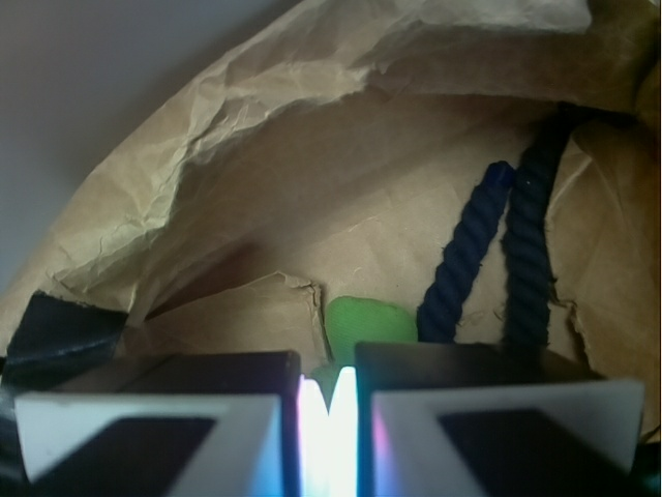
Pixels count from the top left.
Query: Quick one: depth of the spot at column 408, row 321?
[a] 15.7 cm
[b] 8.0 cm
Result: a
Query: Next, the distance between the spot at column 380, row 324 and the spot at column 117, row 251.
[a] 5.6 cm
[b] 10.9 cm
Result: b
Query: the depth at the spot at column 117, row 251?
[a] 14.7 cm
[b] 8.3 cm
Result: b
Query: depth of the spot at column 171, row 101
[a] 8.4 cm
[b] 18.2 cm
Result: a
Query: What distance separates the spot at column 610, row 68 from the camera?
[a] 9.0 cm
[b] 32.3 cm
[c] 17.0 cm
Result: a
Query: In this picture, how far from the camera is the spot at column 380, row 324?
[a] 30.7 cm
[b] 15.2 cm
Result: b
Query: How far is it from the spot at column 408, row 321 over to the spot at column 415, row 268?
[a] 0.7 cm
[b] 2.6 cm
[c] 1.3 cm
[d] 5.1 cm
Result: b
